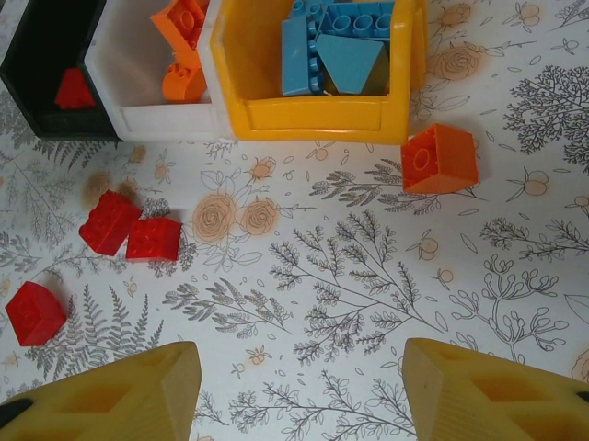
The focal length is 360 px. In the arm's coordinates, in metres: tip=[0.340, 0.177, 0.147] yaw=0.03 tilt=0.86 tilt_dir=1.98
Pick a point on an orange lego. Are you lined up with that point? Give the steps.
Orange lego: pixel (438, 161)
Where the gripper would land if lowered straight down: (389, 350)
Gap right in the image ≈ 0.042 m
Gap up in the image ≈ 0.097 m
Image right, in the arm's axes = (cos(yaw), sin(yaw)) = (cos(0.03), sin(0.03)) = (1.000, 0.030)
Image up, in the arm's axes = (-sin(yaw), cos(yaw)) = (-0.030, 1.000)
Move = gap right × image right + gap up × image up = 0.042 × (1.000, 0.030) + 0.097 × (-0.030, 1.000) = (0.039, 0.098) m
Goal = tip + move = (0.340, 0.177) + (0.039, 0.098) = (0.379, 0.275) m
Length of the move = √(0.039² + 0.098²) = 0.105 m
Lined up (within 0.02 m)? 0.105 ≥ 0.02, so no
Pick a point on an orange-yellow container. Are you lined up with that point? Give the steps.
Orange-yellow container: pixel (246, 40)
Where the gripper would land if lowered straight down: (389, 350)
Gap right in the image ≈ -0.063 m
Gap up in the image ≈ 0.196 m
Image right, in the arm's axes = (cos(yaw), sin(yaw)) = (cos(0.03), sin(0.03)) = (1.000, 0.030)
Image up, in the arm's axes = (-sin(yaw), cos(yaw)) = (-0.030, 1.000)
Move = gap right × image right + gap up × image up = -0.063 × (1.000, 0.030) + 0.196 × (-0.030, 1.000) = (-0.069, 0.194) m
Goal = tip + move = (0.340, 0.177) + (-0.069, 0.194) = (0.271, 0.371) m
Length of the move = √((-0.069)² + 0.194²) = 0.206 m
Lined up (within 0.02 m)? 0.206 ≥ 0.02, so no
